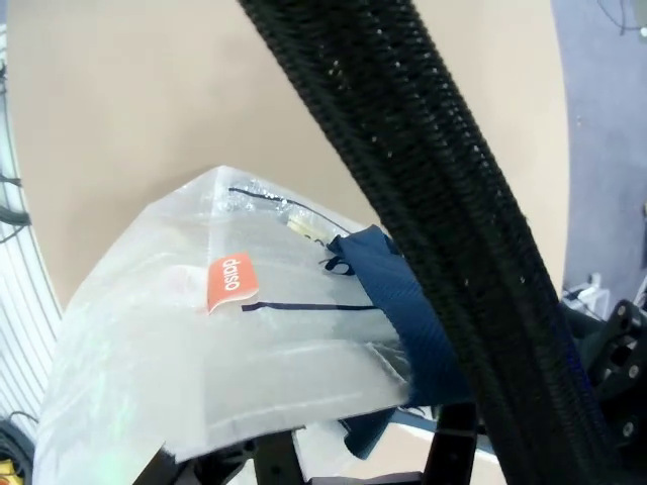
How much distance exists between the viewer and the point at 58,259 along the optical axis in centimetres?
29.0

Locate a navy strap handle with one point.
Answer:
(404, 314)

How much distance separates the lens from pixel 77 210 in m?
0.285

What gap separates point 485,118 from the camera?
374 millimetres

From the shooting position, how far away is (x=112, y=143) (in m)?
0.279

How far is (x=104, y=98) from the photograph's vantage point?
0.264m

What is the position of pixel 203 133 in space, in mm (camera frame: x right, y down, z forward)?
(-108, -104, 302)

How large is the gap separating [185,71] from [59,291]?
9.78 inches

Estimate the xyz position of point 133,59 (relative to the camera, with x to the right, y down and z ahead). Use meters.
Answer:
(-0.169, -0.169, 0.261)

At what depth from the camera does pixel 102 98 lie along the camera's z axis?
0.864 feet

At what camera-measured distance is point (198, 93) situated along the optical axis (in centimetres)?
29.0

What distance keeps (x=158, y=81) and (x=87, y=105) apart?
70 mm

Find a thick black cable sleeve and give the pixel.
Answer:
[425, 202]

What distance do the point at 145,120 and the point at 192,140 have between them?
0.160ft

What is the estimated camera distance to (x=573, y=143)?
1.611m

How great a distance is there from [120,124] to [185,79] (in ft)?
0.232
